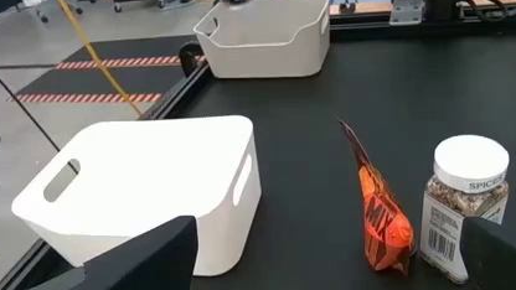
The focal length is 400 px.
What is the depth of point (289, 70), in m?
0.60
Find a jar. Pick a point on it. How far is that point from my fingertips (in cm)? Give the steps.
Where the fingertips would meet: at (329, 240), depth ≈ 11.0 cm
Jar: at (467, 191), depth ≈ 25.0 cm
Forward = object depth - fingertip depth = 25.0 - 11.0 = 14.0 cm
Right of the fingertips ≈ 9.9 cm
Down from the fingertips ≈ -0.6 cm
Total distance = sqrt(forward^2 + right^2 + down^2) = sqrt(14.0^2 + 9.9^2 + (-0.6)^2) = 17.2 cm
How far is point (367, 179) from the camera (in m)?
0.31
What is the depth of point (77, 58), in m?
3.22
